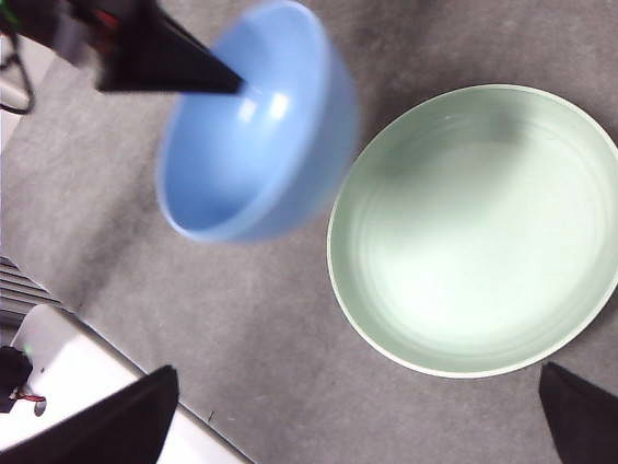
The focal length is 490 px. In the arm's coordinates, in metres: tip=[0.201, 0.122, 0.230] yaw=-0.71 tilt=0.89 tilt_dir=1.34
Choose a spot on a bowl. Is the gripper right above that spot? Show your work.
Bowl: pixel (257, 143)
Spot straight below the gripper: (533, 432)
Error right in the picture: about -0.156 m
Error up in the picture: about 0.200 m
Picture right, in the arm's axes = (cos(yaw), sin(yaw)) = (cos(-0.71), sin(-0.71)) = (0.758, -0.652)
Picture up, in the arm's axes = (-sin(yaw), cos(yaw)) = (0.652, 0.758)
Move = error right * picture right + error up * picture up = -0.156 * (0.758, -0.652) + 0.200 * (0.652, 0.758) = (0.012, 0.253) m
New position = tip + move = (0.201, 0.122) + (0.012, 0.253) = (0.213, 0.375) m
Length of the move = sqrt(0.012^2 + 0.253^2) = 0.253 m
Lined up (within 0.02 m)? 0.253 >= 0.02, so no
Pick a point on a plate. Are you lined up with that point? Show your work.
Plate: pixel (481, 230)
Spot straight below the gripper: (533, 432)
Error right in the picture: about -0.015 m
Error up in the picture: about 0.129 m
Picture right, in the arm's axes = (cos(yaw), sin(yaw)) = (cos(-0.71), sin(-0.71)) = (0.758, -0.652)
Picture up, in the arm's axes = (-sin(yaw), cos(yaw)) = (0.652, 0.758)
Move = error right * picture right + error up * picture up = -0.015 * (0.758, -0.652) + 0.129 * (0.652, 0.758) = (0.073, 0.108) m
New position = tip + move = (0.201, 0.122) + (0.073, 0.108) = (0.274, 0.230) m
Length of the move = sqrt(0.073^2 + 0.108^2) = 0.130 m
Lined up (within 0.02 m)? 0.130 >= 0.02, so no
